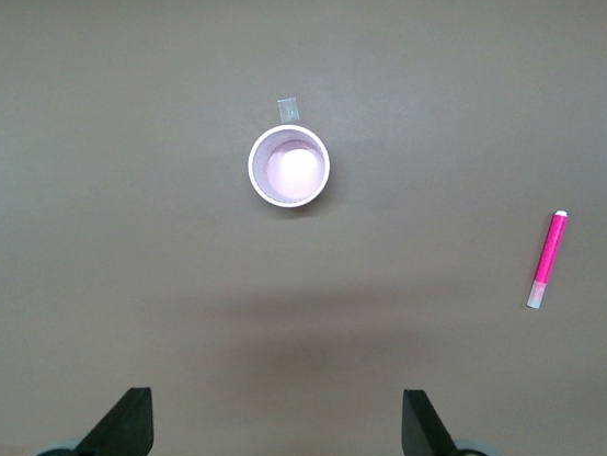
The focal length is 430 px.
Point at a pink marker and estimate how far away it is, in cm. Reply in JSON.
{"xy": [559, 221], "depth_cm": 53.8}
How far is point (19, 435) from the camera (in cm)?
61.8
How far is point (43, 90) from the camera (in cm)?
54.9
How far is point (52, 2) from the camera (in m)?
0.534
